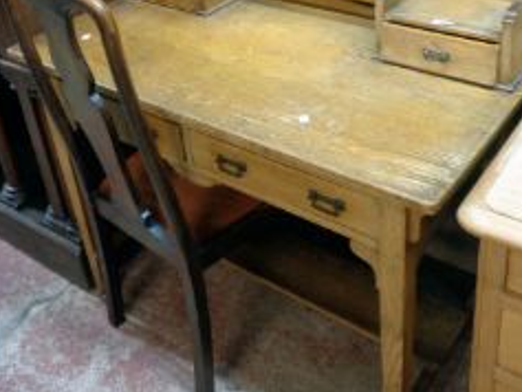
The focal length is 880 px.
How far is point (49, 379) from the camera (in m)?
2.138
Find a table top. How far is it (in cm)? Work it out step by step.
Location: (309, 93)
Opposite edges: (40, 49), (485, 146)
Apparent size = √((485 − 40)² + (146 − 49)²) = 455 px
Real size ≈ 88.0 cm
Depth = focal length × real size / apparent size = 880 × 88.0 / 455 = 170.2 cm
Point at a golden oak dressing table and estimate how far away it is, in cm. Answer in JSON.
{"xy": [318, 69], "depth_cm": 178.3}
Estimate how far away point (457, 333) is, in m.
2.118
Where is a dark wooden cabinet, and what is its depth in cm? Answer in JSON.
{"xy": [12, 91], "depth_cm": 229.0}
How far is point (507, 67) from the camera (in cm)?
161.5
